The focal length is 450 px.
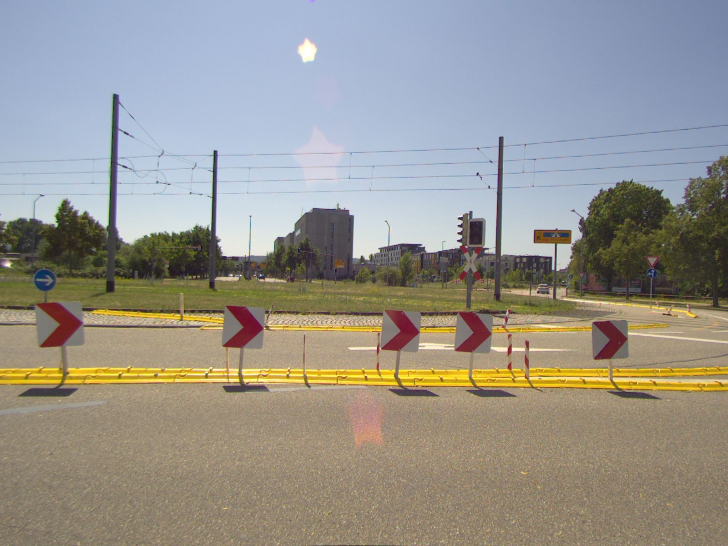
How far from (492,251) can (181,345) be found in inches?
474

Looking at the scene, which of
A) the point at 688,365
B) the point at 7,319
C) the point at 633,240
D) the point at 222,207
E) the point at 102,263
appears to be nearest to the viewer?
the point at 688,365

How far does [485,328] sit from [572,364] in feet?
5.60

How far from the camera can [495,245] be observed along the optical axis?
1614 cm

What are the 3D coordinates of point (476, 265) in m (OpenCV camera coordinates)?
(4.09, -0.28, 16.37)

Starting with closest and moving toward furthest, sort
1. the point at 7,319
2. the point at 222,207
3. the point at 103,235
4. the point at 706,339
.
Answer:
the point at 7,319
the point at 706,339
the point at 222,207
the point at 103,235

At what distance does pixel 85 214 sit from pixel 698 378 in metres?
68.6

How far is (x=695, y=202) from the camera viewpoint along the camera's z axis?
139 feet

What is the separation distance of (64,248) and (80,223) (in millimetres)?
3815

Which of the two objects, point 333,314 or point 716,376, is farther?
point 333,314

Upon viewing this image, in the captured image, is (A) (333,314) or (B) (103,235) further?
(B) (103,235)

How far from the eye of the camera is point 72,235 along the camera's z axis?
58.9 meters

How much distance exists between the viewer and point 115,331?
538cm

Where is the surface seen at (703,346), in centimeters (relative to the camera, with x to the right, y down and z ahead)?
(722, 150, 959)

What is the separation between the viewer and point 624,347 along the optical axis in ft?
20.5

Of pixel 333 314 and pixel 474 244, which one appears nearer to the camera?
pixel 333 314

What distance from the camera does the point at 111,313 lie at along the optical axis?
5396 millimetres

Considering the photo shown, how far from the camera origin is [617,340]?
245 inches

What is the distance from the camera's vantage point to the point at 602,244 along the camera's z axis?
6336cm

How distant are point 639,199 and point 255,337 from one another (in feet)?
257

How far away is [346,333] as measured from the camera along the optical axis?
9002 millimetres

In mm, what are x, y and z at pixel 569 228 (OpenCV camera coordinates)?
(11739, -2452, 25779)

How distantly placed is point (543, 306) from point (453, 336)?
10.0m
